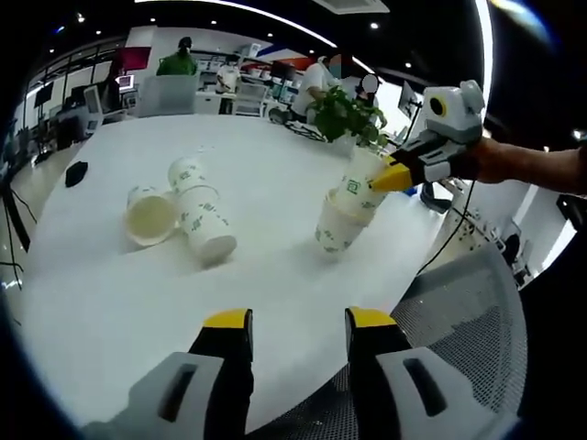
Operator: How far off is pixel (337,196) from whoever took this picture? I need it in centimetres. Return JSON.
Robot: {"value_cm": 25.1}
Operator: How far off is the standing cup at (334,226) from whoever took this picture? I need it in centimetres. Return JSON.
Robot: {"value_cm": 25.4}
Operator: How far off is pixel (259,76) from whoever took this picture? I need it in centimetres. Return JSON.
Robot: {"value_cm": 385.8}
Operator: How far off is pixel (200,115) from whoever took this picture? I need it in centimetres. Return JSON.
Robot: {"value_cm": 83.9}
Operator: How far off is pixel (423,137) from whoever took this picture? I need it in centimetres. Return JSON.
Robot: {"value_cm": 21.2}
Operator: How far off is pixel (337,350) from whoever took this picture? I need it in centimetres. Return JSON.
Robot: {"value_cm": 18.5}
